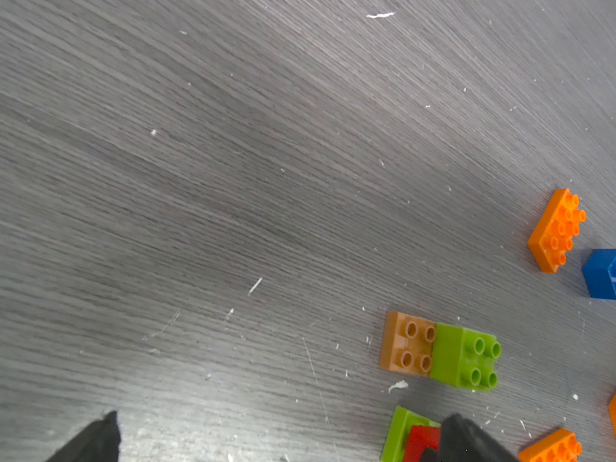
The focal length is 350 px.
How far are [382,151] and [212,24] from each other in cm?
11.6

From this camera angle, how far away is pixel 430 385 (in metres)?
0.23

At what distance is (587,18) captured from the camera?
1.247ft

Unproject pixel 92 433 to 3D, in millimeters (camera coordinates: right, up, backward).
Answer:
(-56, -49, -82)

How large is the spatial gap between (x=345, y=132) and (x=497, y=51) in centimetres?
17.0

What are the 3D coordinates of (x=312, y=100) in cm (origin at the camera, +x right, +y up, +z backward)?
(0.1, 6.7, -19.6)

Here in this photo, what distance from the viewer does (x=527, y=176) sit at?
0.30 meters

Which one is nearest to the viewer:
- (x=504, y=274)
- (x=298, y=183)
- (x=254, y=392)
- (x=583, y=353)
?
(x=254, y=392)

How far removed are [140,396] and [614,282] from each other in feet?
1.29

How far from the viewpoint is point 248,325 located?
16.7 centimetres

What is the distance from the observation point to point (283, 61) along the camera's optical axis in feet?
0.61

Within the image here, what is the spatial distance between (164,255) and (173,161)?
0.04 m

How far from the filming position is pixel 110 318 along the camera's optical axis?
0.13 m

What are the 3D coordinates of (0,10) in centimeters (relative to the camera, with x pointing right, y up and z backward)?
(-11.6, 7.8, -12.2)

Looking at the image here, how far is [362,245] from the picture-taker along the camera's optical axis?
20.9 cm

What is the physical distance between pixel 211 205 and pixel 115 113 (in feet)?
0.18

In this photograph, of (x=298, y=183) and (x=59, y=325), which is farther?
(x=298, y=183)

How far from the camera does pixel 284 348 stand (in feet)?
0.58

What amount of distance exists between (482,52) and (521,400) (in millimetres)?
252

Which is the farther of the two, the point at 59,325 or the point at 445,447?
the point at 59,325

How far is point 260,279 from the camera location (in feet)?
0.56

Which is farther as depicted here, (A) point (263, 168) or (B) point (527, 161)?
(B) point (527, 161)

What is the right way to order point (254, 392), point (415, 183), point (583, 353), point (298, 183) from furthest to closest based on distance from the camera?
point (583, 353)
point (415, 183)
point (298, 183)
point (254, 392)
